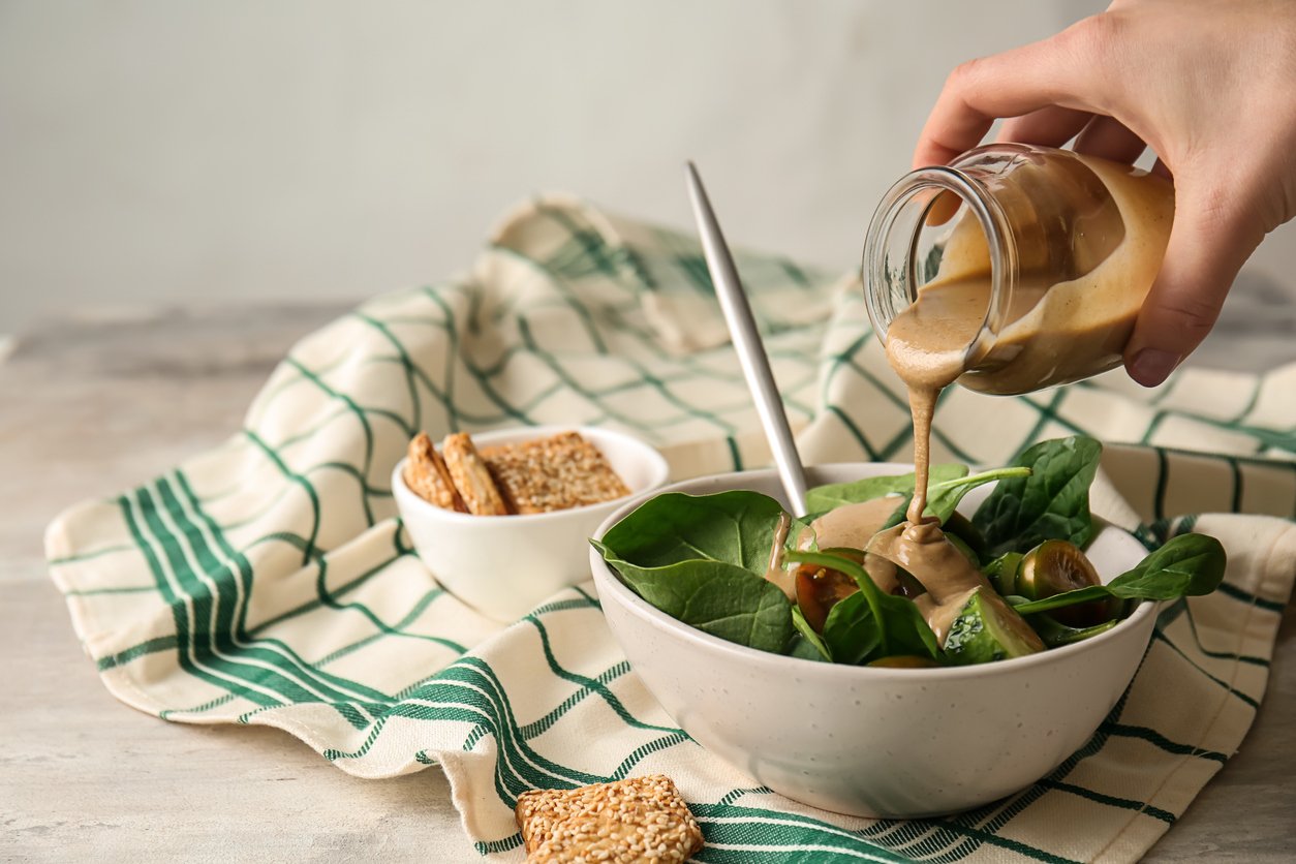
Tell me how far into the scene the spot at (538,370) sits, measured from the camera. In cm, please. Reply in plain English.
In camera coordinates, the spot at (538,370) has a depth of 93.4 centimeters.
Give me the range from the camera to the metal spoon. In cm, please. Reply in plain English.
In camera coordinates, the metal spoon has a depth of 67.3 centimeters.
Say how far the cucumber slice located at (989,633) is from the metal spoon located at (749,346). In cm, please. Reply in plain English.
The real-world distance between the cucumber slice located at (989,633) and the metal spoon located at (749,346) is approximately 19.2 centimeters.
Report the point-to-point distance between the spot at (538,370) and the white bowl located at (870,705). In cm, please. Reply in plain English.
In the real scene, the spot at (538,370) and the white bowl located at (870,705) are separated by 46.1 centimeters, point to point.
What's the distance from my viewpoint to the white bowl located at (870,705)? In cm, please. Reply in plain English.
The white bowl located at (870,705) appears at a camera distance of 49.8 centimeters.
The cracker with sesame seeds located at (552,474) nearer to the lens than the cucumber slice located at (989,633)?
nope
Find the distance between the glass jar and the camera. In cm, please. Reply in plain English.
From the viewpoint of this photo, the glass jar is 55.3 centimeters away.
